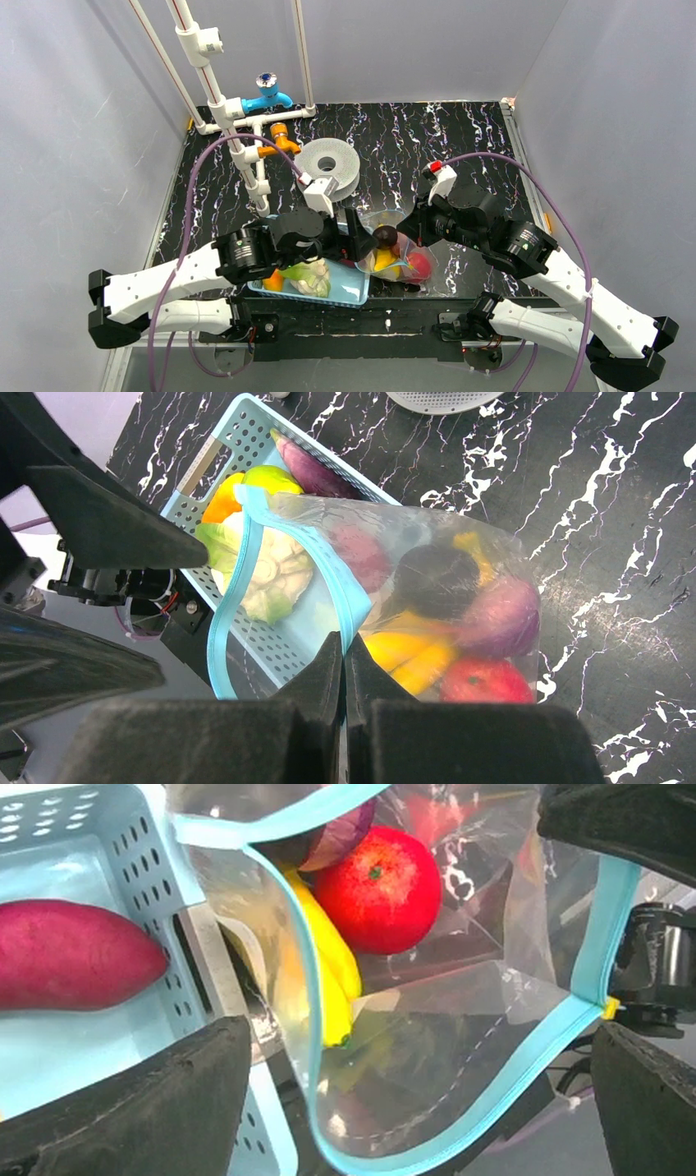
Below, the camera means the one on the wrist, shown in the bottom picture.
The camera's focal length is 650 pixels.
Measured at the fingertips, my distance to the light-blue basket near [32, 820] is 24.0cm.
